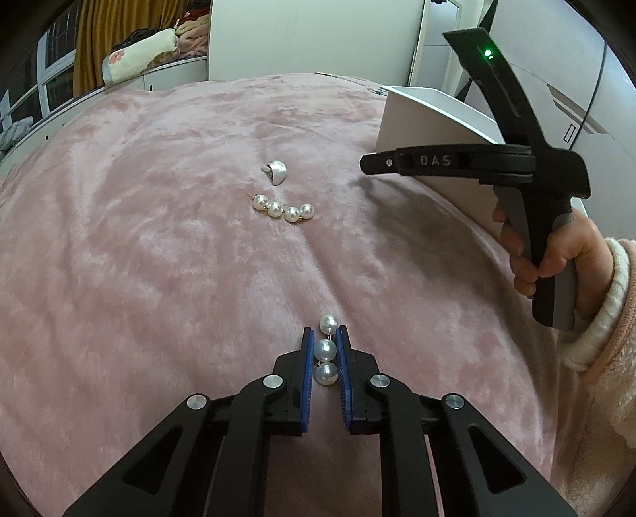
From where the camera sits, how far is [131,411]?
2.84 inches

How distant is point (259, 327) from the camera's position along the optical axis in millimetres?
117

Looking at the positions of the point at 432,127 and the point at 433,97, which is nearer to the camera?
the point at 432,127

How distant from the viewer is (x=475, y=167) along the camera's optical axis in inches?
3.96

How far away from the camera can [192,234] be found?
0.137 m

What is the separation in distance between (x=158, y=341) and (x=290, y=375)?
6.6 cm

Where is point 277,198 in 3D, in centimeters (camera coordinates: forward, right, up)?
(18.9, -3.4, 6.1)

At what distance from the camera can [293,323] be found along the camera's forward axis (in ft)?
0.412

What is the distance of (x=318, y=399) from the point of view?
0.104 m

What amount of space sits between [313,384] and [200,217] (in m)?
0.126

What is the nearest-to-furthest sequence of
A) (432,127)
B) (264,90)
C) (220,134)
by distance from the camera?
(432,127)
(220,134)
(264,90)

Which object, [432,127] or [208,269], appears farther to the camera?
[432,127]

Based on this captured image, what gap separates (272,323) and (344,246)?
0.261 feet

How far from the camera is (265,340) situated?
11.5cm

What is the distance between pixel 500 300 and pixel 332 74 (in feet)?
2.407

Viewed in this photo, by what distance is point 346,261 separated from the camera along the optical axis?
16.4 centimetres

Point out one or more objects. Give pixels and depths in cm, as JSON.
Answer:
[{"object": "silver shell earring", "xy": [276, 171], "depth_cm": 20.2}, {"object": "pink blanket", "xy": [158, 259], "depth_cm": 11.9}, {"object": "box", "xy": [433, 119], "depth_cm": 19.9}]

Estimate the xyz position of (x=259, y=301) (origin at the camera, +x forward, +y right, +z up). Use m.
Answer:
(0.127, -0.032, -0.014)
